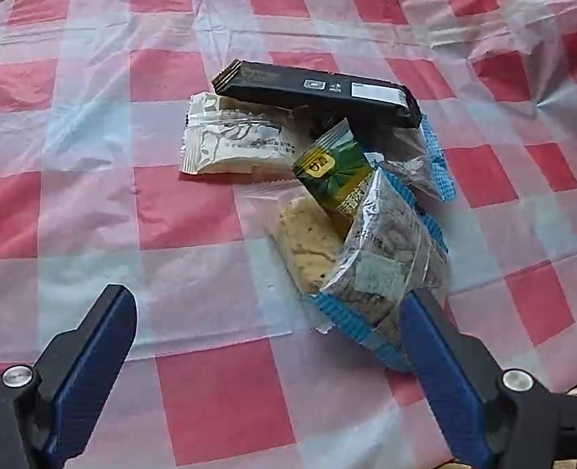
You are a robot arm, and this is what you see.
Query: In terms of distance from the camera, does the point at (438,134) exceed the point at (229,215)?
(A) Yes
(B) No
Result: A
Query: please estimate depth for the point at (61,341)
(A) 4.3 cm
(B) 8.3 cm
Result: B
Query: which is nearer, the point at (576,129) or the point at (191,413)
(A) the point at (191,413)
(B) the point at (576,129)
Result: A
Query: Given 11 cm, is the point at (189,408) nearer the camera than that?
(A) Yes
(B) No
Result: B
